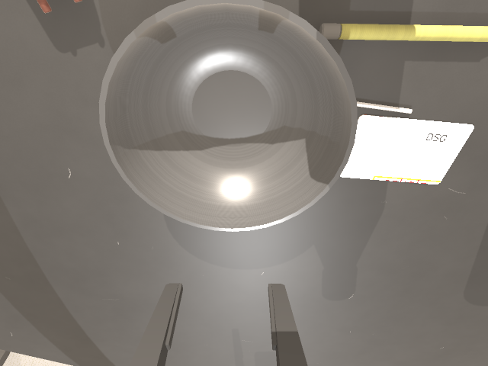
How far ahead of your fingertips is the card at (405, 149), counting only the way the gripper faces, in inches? 4.3
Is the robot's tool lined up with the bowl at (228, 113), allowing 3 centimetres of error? no
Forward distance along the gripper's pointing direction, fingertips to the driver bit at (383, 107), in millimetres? 107
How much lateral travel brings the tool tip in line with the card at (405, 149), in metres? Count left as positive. -0.131
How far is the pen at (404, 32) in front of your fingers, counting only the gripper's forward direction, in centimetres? 9.9
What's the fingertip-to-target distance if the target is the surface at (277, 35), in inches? 5.2
